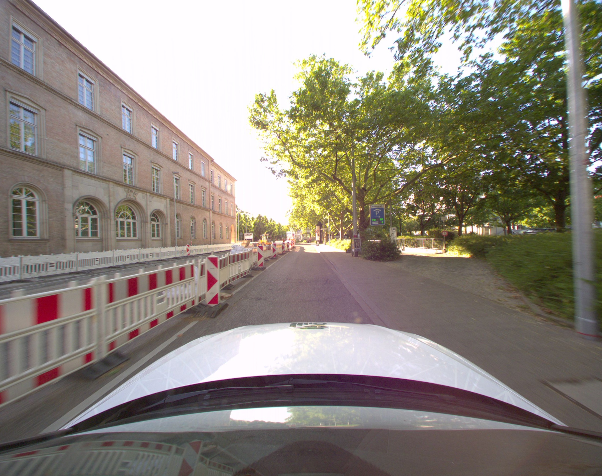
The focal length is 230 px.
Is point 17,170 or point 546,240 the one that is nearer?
point 546,240

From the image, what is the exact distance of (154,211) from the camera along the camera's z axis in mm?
20576

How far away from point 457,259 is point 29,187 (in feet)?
74.8

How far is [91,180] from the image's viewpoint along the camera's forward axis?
14.7 meters

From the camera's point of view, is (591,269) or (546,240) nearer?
(591,269)

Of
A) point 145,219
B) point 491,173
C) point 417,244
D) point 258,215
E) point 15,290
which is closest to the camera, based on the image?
point 15,290

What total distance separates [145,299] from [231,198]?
42560mm

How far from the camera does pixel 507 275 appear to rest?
538 centimetres

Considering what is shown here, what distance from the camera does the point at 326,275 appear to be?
361 inches

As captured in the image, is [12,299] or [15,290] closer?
[12,299]

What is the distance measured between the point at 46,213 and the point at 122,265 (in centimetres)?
443

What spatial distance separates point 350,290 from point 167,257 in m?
17.8

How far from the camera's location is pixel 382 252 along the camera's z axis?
1337cm

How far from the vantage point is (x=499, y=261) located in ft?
20.9

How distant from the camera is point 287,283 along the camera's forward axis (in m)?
7.87

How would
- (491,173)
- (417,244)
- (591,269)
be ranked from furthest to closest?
1. (417,244)
2. (491,173)
3. (591,269)

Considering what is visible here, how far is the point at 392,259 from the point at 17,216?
19509 millimetres

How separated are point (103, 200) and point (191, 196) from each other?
1318 cm

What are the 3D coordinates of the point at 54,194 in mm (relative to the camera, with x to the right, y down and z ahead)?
(-13934, -2303, 12516)

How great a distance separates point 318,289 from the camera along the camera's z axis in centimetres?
671

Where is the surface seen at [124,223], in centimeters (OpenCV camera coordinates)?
(-1435, -104, 1792)

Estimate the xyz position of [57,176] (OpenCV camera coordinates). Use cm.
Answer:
(-1398, -338, 1272)

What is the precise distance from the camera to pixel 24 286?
8899 mm
